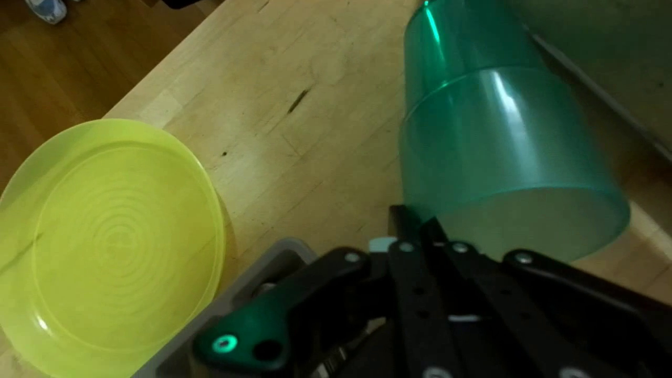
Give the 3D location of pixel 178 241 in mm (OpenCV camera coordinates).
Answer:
(-116, 37, 280)

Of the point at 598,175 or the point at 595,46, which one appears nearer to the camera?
the point at 598,175

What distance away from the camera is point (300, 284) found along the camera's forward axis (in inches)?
4.19

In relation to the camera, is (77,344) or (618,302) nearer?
(618,302)

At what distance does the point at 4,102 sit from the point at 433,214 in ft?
6.29

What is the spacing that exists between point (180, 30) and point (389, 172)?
1366mm

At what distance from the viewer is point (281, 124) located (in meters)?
0.28

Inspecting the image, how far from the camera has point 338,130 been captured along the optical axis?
0.893ft

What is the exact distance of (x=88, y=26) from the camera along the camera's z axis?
1.46m

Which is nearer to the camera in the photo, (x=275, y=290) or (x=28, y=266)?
(x=275, y=290)

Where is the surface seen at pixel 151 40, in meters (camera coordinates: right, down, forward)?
(-0.673, -0.540, 1.388)

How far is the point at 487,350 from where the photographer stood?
86 millimetres

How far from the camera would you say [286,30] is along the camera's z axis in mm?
288

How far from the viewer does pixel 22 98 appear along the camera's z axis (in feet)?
4.83

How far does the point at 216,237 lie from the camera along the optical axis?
0.27 meters

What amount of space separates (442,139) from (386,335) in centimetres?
8.4

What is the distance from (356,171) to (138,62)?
141.4cm
